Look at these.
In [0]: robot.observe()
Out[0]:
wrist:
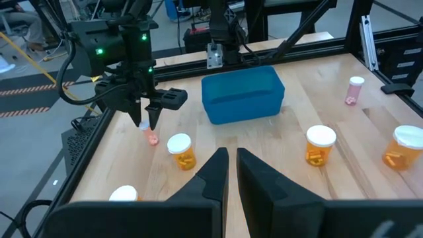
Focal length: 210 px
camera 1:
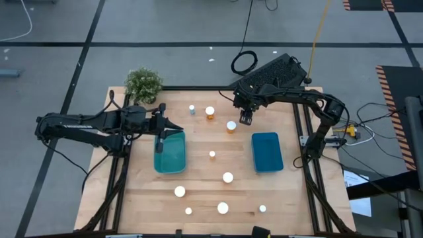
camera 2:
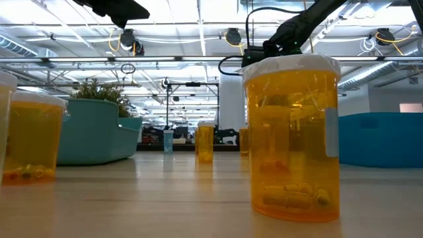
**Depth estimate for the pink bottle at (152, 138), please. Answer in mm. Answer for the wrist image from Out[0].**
491

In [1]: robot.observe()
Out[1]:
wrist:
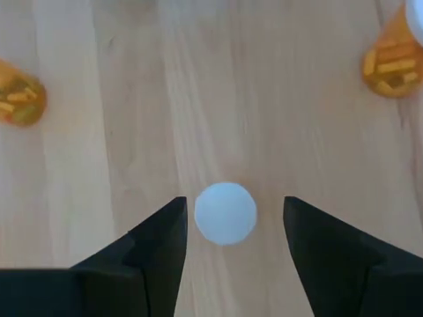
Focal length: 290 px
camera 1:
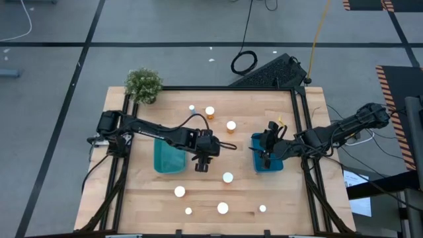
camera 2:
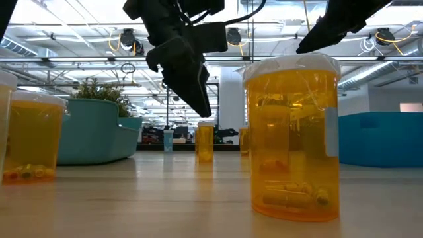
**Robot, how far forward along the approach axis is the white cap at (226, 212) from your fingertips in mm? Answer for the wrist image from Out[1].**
11

